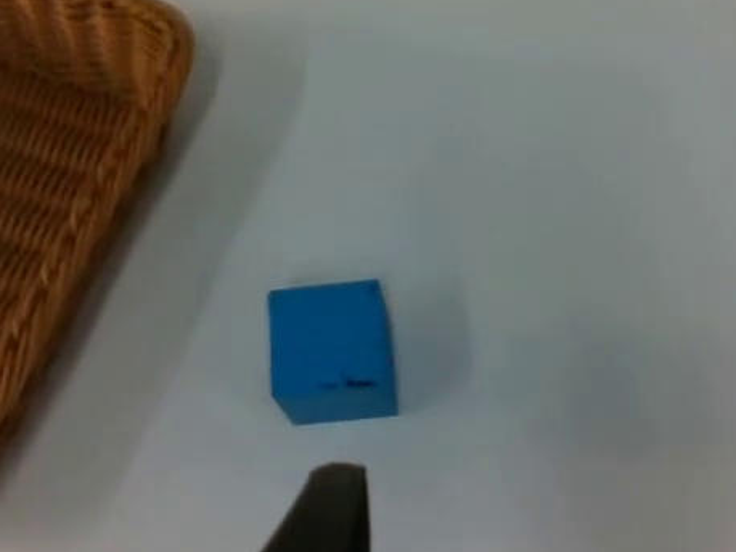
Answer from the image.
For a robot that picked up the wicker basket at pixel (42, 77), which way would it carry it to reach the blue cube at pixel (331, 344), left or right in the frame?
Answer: right
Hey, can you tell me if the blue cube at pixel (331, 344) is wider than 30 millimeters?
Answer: yes
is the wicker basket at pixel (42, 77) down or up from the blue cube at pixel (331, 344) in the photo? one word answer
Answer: up
